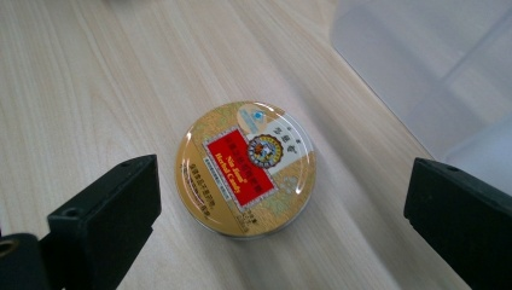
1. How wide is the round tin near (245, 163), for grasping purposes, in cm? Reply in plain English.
About 6.7 cm.
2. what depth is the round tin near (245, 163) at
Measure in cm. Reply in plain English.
Close to 13.0 cm.
